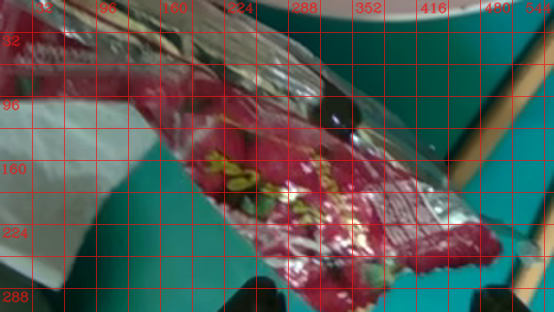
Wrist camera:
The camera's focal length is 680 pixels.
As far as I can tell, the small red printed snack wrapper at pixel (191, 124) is 0.15 m from the camera.
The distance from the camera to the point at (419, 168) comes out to 0.15 m.
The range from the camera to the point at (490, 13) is 0.16 m.
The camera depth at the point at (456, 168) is 0.18 m.
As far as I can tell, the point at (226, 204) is 0.17 m from the camera.
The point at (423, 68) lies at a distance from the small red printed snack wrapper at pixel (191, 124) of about 0.06 m.
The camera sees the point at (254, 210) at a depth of 0.17 m.
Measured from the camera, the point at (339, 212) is 0.17 m away.
